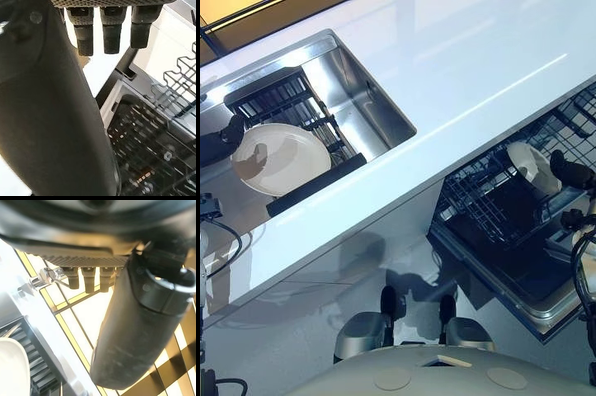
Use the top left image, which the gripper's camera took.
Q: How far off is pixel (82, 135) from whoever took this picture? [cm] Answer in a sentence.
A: The camera sees pixel (82, 135) at a depth of 6.9cm.
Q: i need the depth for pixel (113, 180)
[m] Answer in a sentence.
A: Looking through the camera, pixel (113, 180) is about 0.091m away.
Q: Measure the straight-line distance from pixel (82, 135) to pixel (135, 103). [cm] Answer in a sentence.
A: The actual distance between pixel (82, 135) and pixel (135, 103) is close to 44.1cm.
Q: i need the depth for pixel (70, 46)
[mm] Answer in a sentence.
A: The depth of pixel (70, 46) is 63mm.
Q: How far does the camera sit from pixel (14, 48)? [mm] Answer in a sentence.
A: In this image, the depth of pixel (14, 48) is roughly 49mm.
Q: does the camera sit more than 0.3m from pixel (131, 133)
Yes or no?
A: Yes
